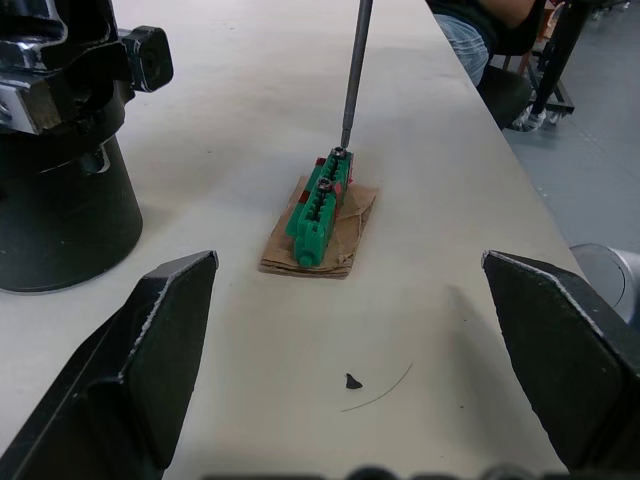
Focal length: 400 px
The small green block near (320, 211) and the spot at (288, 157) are 63 mm apart.
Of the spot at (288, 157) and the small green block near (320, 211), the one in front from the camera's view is the small green block near (320, 211).
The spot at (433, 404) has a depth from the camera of 95 mm.
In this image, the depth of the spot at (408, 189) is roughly 162 mm.
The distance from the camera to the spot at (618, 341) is 60 mm.
